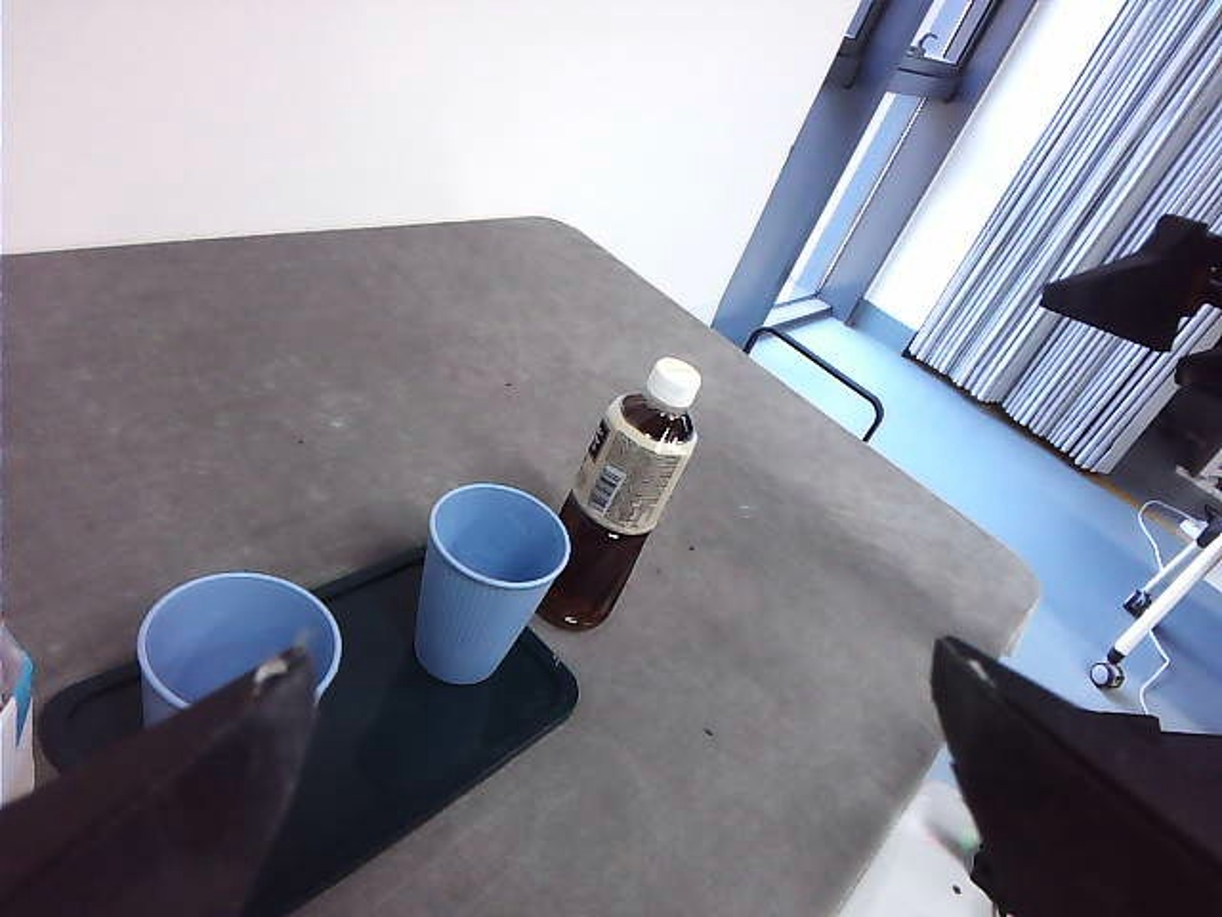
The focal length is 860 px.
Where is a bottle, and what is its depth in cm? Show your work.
Pixel: (642, 444)
Edges: (579, 473), (659, 513)
Span in the image = sqrt((659 - 579)^2 + (513 - 473)^2) = 89 px
Physical span: about 5.9 cm
Distance from the camera = focal length * physical span / span in the image = 860 * 5.9 / 89 = 57.0 cm
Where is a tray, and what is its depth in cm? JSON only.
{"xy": [405, 740], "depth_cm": 51.0}
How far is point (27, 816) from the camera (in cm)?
8.0
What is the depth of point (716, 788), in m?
0.574
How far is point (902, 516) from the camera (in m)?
0.948
